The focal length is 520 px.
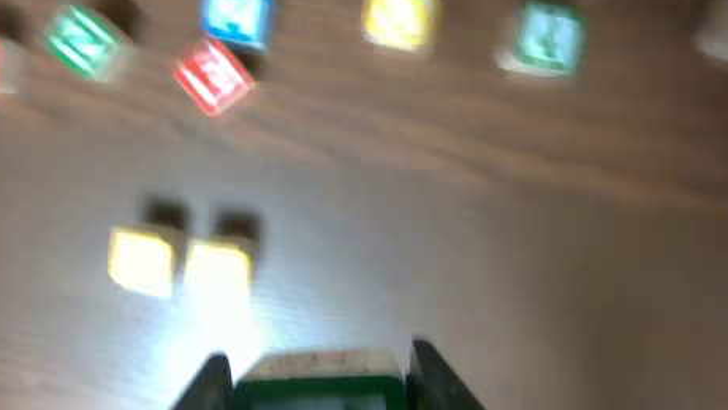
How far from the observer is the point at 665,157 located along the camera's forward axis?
0.322 m

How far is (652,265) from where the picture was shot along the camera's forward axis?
33.4 centimetres

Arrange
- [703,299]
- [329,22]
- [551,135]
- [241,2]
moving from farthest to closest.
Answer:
[703,299] → [551,135] → [329,22] → [241,2]

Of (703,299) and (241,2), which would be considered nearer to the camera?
(241,2)

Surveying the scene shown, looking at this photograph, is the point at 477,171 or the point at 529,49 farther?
the point at 477,171

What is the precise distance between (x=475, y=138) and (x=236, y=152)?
142 mm

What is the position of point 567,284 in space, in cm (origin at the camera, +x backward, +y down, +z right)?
(-33.2, 4.9, 12.4)

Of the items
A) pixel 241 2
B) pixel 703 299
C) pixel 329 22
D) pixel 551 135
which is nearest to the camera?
pixel 241 2

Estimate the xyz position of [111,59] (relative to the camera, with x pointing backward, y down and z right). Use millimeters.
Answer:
(-268, -81, -140)

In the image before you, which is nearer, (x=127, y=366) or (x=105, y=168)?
(x=105, y=168)

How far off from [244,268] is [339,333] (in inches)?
3.18

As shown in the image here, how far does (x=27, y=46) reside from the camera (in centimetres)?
28.3

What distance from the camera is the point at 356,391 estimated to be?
78 millimetres

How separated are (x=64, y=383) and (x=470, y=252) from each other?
0.919 feet

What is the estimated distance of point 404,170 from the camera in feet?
1.025

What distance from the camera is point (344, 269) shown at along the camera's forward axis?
32.1 centimetres

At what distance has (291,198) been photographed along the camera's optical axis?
0.311 metres

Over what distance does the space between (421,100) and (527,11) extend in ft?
0.234

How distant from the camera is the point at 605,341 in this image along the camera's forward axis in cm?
34.1

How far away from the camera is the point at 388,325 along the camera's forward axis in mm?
329

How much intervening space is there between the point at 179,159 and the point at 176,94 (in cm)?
3.9

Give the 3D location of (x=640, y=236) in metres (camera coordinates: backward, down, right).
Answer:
(-0.330, 0.019, 0.165)

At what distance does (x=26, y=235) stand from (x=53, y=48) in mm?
123
